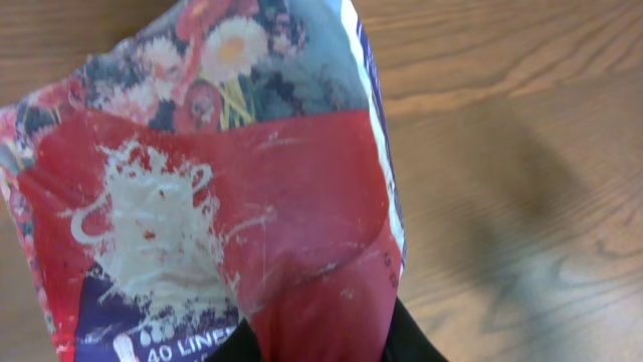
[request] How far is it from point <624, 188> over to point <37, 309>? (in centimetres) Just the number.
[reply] 55.5
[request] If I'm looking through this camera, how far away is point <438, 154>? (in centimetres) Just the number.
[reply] 28.5
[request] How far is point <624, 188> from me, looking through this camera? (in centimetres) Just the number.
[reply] 37.1
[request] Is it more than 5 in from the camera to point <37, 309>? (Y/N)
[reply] Y
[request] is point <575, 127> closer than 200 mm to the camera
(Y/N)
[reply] N
